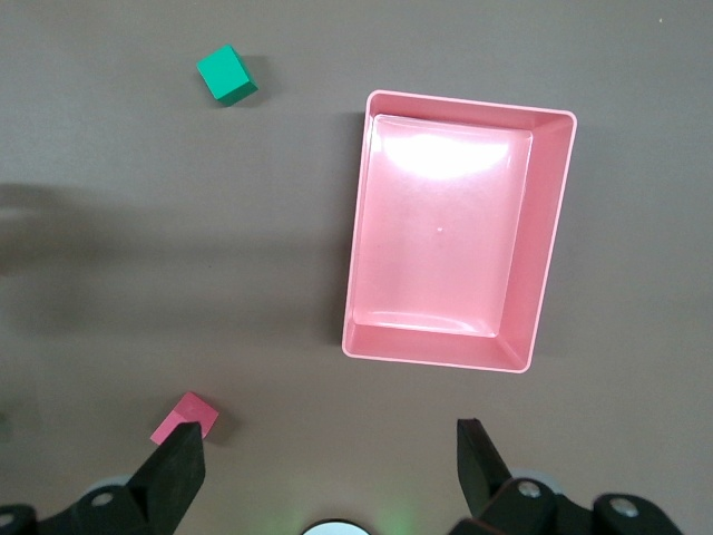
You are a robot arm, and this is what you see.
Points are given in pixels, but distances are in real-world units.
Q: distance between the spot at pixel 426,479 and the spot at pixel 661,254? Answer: 50.3 cm
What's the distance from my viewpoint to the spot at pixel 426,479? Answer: 71.0 cm
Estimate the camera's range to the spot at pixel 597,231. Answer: 61.6 cm
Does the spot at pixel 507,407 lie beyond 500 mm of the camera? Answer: Yes
